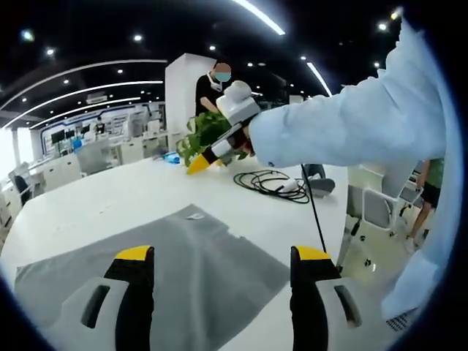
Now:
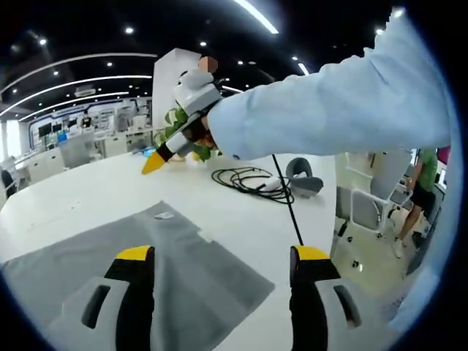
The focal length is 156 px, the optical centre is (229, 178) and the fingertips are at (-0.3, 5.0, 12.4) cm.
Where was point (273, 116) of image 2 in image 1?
[304, 131]
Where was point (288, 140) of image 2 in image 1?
[316, 153]
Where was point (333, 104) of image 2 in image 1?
[352, 124]
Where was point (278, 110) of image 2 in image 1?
[309, 127]
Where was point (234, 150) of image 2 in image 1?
[270, 158]
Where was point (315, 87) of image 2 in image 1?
[338, 108]
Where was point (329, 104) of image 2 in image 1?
[349, 123]
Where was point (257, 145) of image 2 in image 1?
[290, 155]
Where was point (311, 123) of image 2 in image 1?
[335, 139]
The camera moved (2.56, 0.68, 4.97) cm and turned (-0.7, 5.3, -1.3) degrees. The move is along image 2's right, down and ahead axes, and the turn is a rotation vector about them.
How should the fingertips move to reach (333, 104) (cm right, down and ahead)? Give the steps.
Same point in image 1: (352, 124)
Lens distortion: too large to triangulate
Depth ≈ 13.0 cm
Right of the camera ≈ 11.6 cm
Down from the camera ≈ -8.2 cm
Offset = (right, down, depth) - fingertips = (11.6, -8.2, 13.0) - (-0.3, 5.0, 12.4) = (11.9, -13.2, 0.6) cm
Between the fingers? no
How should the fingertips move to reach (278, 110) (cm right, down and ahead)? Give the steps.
Same point in image 1: (309, 127)
Lens distortion: significant, but it mostly cancels in the depth
With the camera's turn undone = (309, 127) rotated by (0.7, -5.3, 1.3) degrees = (293, 129)
Shift in y = 129 - 110 = 19 px
Pixels from centre = 129 - 178 = -49 px
Depth = (focal length * move down - pixels from centre * move ahead) / shift = (156 * 0.68 - (-49) * 4.97) / 19 = (106.08 - (-243.53)) / 19 = 349.61 / 19 = 18.4 cm
Right of the camera ≈ 6.5 cm
Down from the camera ≈ -8.9 cm
Offset = (right, down, depth) - fingertips = (6.5, -8.9, 18.4) - (-0.3, 5.0, 12.4) = (6.8, -13.9, 6.0) cm
Between the fingers? no
